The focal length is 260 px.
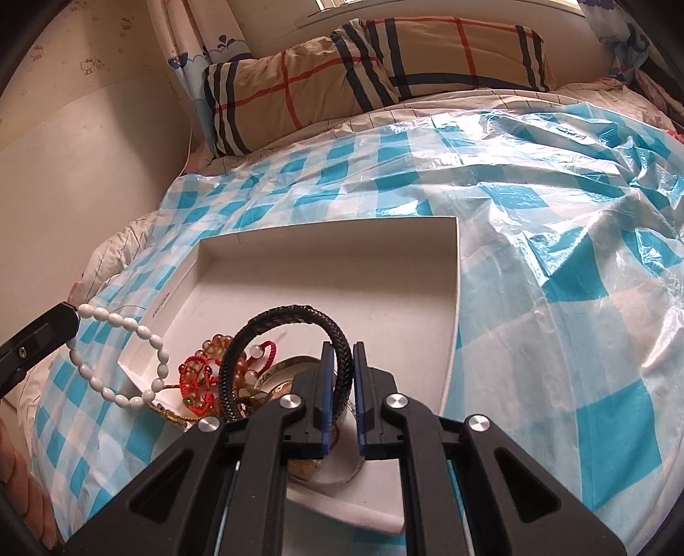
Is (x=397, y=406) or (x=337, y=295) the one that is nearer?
(x=397, y=406)

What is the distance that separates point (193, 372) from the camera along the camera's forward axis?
178 mm

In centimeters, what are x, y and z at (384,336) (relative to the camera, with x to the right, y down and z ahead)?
(2.6, 3.1, 16.4)

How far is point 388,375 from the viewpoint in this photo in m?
0.096

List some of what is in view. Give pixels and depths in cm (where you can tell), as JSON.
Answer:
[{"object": "white box", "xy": [452, 273]}, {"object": "tangled jewelry", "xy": [200, 377], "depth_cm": 17.7}, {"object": "white bead bracelet", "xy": [124, 352]}, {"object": "black braided bracelet", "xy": [273, 334]}]

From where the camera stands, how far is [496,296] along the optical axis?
135 mm

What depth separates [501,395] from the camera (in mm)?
99

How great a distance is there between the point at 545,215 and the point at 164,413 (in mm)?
309

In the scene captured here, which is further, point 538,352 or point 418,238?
point 418,238

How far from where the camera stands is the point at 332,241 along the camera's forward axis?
0.217 meters

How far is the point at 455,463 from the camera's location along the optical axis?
0.203 ft

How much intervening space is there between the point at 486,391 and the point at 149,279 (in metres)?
0.473

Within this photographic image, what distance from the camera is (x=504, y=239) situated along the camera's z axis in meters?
0.152

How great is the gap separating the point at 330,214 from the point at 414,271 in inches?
6.04

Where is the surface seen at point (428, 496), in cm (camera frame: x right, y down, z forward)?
(1.9, 4.7, 4.2)

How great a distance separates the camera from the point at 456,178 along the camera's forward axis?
25.4 cm

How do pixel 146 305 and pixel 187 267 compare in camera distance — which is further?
pixel 146 305

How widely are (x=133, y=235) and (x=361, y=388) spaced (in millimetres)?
782
